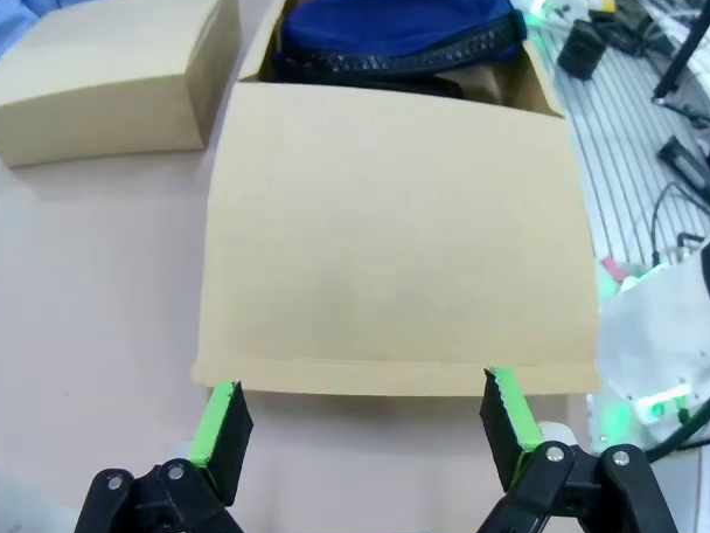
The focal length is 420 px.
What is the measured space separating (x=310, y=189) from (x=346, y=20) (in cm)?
18.3

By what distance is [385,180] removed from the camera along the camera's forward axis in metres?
0.252

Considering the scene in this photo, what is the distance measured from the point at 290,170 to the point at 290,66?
0.127m

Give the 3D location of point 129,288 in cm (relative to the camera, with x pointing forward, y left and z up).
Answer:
(28.2, 16.6, -1.6)

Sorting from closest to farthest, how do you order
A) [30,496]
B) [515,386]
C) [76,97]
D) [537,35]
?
[515,386], [30,496], [76,97], [537,35]

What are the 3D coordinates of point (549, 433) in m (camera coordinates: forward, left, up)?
(0.101, -0.053, -0.045)

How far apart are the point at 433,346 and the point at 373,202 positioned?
0.090 meters

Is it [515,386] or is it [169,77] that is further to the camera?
[169,77]

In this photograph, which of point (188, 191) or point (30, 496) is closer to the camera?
point (30, 496)

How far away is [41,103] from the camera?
266 millimetres

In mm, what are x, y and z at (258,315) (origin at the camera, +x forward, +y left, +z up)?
(228, 53, -27)

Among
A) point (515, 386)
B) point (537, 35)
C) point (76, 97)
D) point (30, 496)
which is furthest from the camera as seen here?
point (537, 35)

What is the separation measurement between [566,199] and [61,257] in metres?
0.384

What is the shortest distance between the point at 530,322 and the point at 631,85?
0.798m

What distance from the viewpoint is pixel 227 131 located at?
10.09 inches

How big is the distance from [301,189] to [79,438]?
0.741 feet

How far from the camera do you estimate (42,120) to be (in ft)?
0.929

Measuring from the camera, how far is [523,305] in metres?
0.231

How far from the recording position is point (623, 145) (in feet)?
1.987

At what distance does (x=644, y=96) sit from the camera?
0.696m

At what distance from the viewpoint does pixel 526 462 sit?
3.74 inches

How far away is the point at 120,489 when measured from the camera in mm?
79
